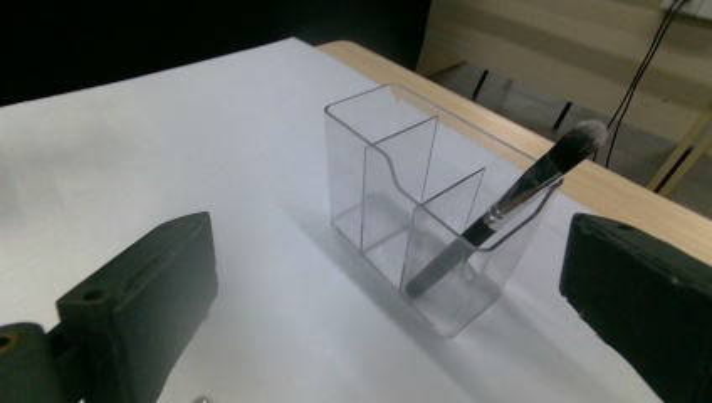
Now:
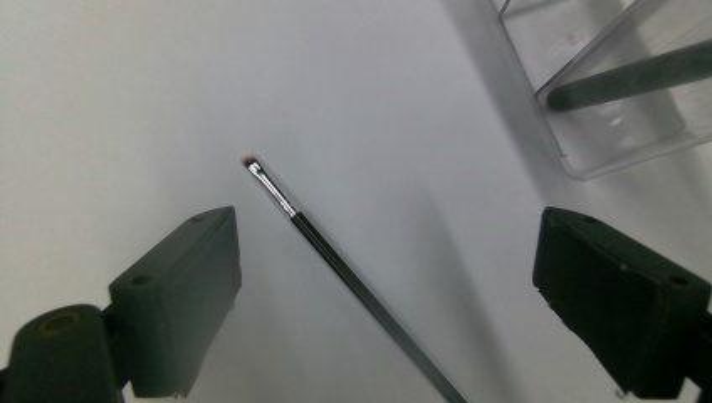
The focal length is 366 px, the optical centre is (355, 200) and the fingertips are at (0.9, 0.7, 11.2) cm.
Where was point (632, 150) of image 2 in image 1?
[470, 303]
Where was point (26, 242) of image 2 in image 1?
out of view
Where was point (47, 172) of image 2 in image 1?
out of view
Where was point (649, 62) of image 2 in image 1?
[448, 248]
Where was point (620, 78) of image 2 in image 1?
[438, 263]
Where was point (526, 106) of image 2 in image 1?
[397, 300]
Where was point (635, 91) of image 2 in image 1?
[449, 268]
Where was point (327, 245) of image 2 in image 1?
out of view
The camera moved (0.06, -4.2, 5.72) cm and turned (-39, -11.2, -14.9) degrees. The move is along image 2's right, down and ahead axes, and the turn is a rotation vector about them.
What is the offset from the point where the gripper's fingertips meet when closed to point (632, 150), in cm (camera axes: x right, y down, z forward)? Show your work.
In image 1: (470, 303)
Lens distortion: small
With the camera's turn undone = (470, 303) rotated by (39, 11.2, 14.9) degrees = (560, 84)
Disparity in x = 560 − 632 = -72 px
Pixels from centre = 560 − 355 = 205 px
Depth = (focal length × move right − pixels from centre × move ahead) ÷ disparity = (366 × 0.06 − 205 × 5.72) ÷ (-72) = (21.96 − 1172.6) ÷ (-72) = -1150.64 ÷ (-72) = 16.0 cm
Right of the camera = (x − centre x) × depth ÷ focal length = (632 − 355) × 16.0 ÷ 366 = 12.1 cm
Down from the camera = (y − centre y) × depth ÷ focal length = (150 − 200) × 16.0 ÷ 366 = -2.2 cm
Offset = (right, down, depth) − fingertips = (12.1, -2.2, 16.0) − (0.9, 0.7, 11.2) = (11.2, -2.9, 4.8) cm
If I closed now, would that point be between the fingertips? no
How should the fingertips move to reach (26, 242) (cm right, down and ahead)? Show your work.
In image 1: out of view, so can't triangulate
Depth by eye ≈ 16.5 cm
Right of the camera ≈ -15.0 cm
Down from the camera ≈ 1.9 cm
Offset = (right, down, depth) − fingertips = (-15.0, 1.9, 16.5) − (0.9, 0.7, 11.2) = (-15.9, 1.2, 5.3) cm
If I closed now, would that point be between the fingertips? no
